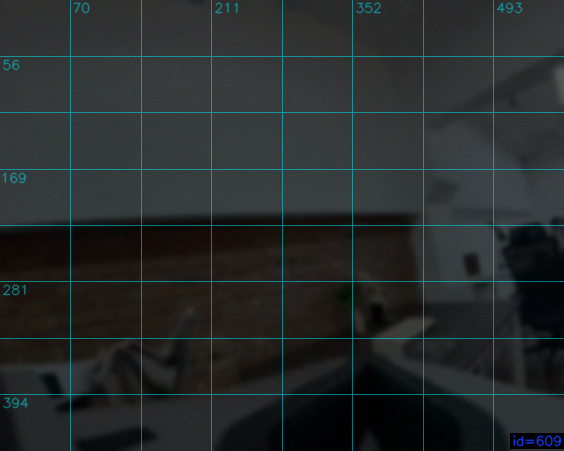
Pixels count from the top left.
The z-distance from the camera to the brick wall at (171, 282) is 107 centimeters.
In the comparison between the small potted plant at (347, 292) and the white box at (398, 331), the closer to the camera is the white box.
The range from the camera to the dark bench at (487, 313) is 83 centimeters.
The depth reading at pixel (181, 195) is 105 centimeters.
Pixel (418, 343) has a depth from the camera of 71 centimeters.
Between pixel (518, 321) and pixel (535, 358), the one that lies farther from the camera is pixel (535, 358).
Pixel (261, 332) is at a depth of 114 centimeters.
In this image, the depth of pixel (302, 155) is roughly 134 centimeters.
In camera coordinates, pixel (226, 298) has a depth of 113 centimeters.
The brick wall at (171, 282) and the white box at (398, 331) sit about 96 centimeters from each other.
